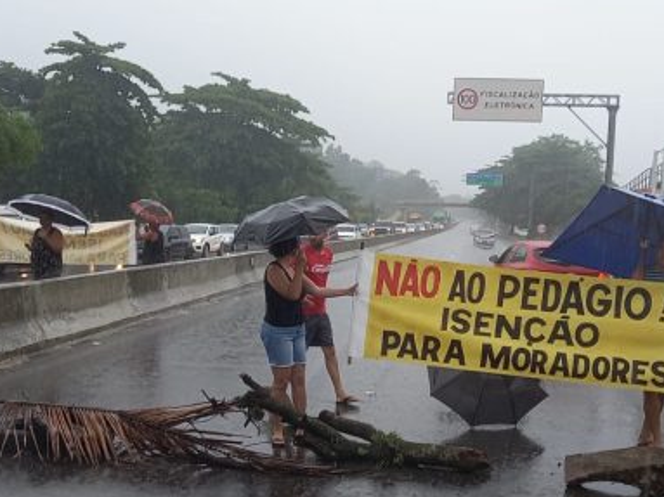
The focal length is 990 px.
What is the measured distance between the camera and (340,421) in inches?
282

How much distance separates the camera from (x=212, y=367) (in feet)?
38.3

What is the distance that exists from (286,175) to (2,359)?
2216 inches

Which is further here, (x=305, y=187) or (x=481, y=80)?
(x=305, y=187)

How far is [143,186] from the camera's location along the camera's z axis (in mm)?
51092

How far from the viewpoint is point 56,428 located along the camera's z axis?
7.18 meters

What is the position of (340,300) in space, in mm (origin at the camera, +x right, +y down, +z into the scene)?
(192, 1122, 21396)

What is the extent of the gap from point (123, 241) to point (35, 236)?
12899 mm

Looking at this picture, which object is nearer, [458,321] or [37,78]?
[458,321]

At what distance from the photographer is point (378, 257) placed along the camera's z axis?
8.19m

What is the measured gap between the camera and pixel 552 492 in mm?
6556

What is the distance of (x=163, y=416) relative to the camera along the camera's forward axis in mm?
7252

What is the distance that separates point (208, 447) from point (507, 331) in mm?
2489

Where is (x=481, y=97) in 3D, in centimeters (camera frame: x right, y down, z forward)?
(628, -634, 4174)

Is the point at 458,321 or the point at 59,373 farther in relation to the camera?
the point at 59,373

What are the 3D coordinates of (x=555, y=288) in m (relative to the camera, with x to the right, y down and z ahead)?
(1.76, 0.31, 7.74)

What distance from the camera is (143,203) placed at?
22594mm

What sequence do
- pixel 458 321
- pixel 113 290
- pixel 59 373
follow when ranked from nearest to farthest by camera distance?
pixel 458 321 → pixel 59 373 → pixel 113 290

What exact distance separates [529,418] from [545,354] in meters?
1.67

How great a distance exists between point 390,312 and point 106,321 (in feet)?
27.5

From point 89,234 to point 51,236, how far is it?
13.2m

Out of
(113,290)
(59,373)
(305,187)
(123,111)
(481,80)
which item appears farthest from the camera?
(305,187)

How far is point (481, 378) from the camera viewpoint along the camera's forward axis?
28.0 feet
